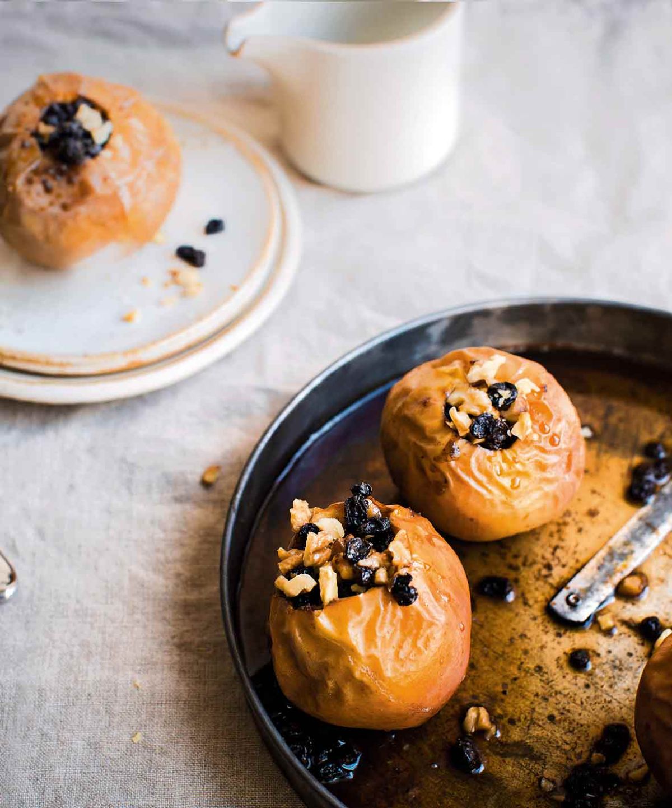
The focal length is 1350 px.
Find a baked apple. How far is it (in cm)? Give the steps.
Position in the image: (369, 614)
Endpoints: (352, 488), (386, 728)
Size in the image = √((386 − 352)² + (728 − 488)²) = 242 px
Actual size ≈ 8.3 cm
Distance from the camera = focal length × actual size ÷ size in the image = 1350 × 8.3 ÷ 242 = 46.3 cm
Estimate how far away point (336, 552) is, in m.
0.47
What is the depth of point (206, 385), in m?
0.62
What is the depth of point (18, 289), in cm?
63.0
